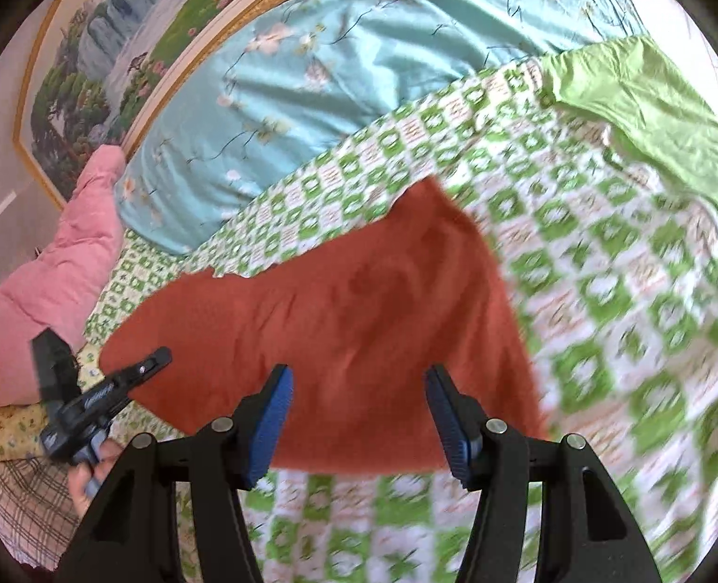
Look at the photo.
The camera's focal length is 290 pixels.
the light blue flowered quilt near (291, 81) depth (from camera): 39.8 centimeters
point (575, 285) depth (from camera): 16.8 centimeters
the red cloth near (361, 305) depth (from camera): 29.7 centimeters
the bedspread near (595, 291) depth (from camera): 15.3 centimeters
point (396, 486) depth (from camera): 15.5 centimeters
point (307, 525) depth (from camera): 17.4 centimeters
